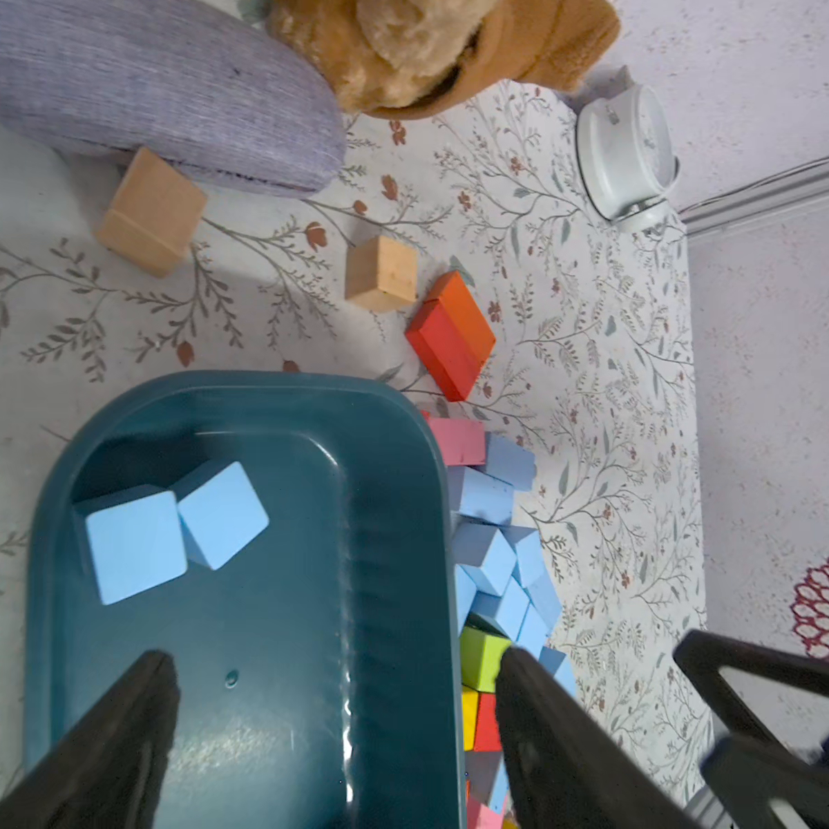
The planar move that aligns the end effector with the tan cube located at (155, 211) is 7.2 centimetres left and 7.2 centimetres up.
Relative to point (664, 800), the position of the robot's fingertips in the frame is higher.
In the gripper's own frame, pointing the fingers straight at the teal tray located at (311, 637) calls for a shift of 1.7 centimetres left and 11.0 centimetres down.
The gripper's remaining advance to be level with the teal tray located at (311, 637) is 9.6 centimetres.
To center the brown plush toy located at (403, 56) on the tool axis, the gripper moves 2.5 centimetres right and 12.6 centimetres up.
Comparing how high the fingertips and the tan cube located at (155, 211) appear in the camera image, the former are lower.
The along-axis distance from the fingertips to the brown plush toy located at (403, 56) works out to 18.1 centimetres.
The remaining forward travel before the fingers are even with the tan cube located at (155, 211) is 12.6 centimetres.
